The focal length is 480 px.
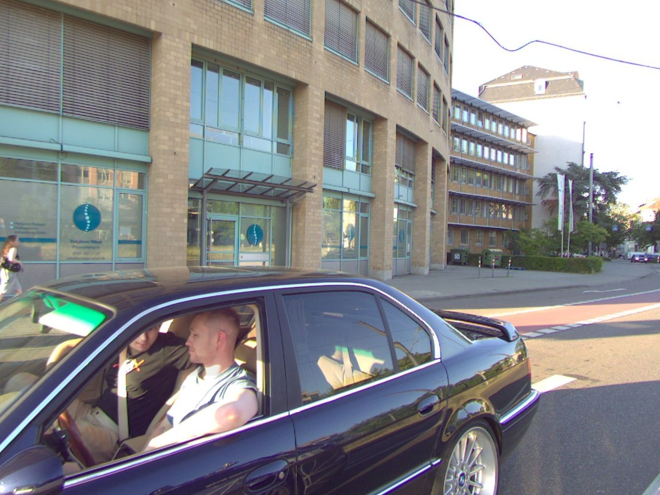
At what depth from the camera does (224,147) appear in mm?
14803

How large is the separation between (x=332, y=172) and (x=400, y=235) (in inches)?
272

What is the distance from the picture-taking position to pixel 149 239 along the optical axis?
12860 millimetres

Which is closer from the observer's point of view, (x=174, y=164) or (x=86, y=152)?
(x=86, y=152)

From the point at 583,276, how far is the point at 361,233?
16976 mm

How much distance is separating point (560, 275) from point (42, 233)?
28.7 m

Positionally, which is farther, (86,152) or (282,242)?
(282,242)

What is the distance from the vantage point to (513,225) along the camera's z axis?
5194 cm

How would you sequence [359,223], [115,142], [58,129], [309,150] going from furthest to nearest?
[359,223]
[309,150]
[115,142]
[58,129]

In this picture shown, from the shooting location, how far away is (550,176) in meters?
56.8

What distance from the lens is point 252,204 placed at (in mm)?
15621

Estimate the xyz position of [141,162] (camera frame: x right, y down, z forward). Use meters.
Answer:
(-5.21, -2.26, 12.88)

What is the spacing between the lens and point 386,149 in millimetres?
21033

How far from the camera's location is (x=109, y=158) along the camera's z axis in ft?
40.3

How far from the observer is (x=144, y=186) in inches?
511

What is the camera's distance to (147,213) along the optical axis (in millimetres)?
12956

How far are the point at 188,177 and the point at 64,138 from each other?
10.5ft

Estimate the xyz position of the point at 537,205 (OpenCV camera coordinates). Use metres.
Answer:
(26.42, -5.20, 63.90)

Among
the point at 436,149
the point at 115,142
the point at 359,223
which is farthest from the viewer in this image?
the point at 436,149

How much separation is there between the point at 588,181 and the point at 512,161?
315 inches

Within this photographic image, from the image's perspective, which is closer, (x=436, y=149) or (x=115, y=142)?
(x=115, y=142)

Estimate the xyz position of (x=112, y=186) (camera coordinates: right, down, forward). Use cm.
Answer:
(-709, -193, 1511)

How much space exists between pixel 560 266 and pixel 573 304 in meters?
22.5
